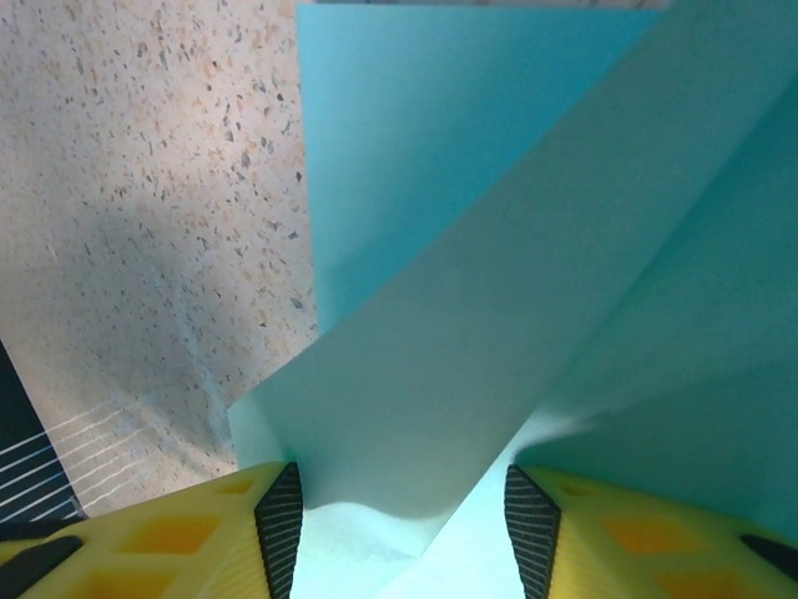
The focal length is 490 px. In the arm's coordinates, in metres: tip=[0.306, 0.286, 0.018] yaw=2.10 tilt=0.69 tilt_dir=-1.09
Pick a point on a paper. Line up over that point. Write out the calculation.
Paper: pixel (397, 411)
Going straight down, the gripper lands at: (408, 486)
Offset right in the picture ≈ -0.001 m
Offset up in the picture ≈ 0.018 m
Picture right, in the arm's axes = (cos(yaw), sin(yaw)) = (cos(2.10), sin(2.10)) = (-0.505, 0.863)
Picture up, in the arm's axes = (-sin(yaw), cos(yaw)) = (-0.863, -0.505)
Move = offset right × picture right + offset up × picture up = -0.001 × (-0.505, 0.863) + 0.018 × (-0.863, -0.505) = (-0.015, -0.010) m
Goal = tip + move = (0.306, 0.286) + (-0.015, -0.010) = (0.291, 0.276) m
Distance to move = √((-0.015)² + (-0.010)²) = 0.018 m
Lined up to begin with (within 0.02 m)? 0.018 < 0.02, so yes
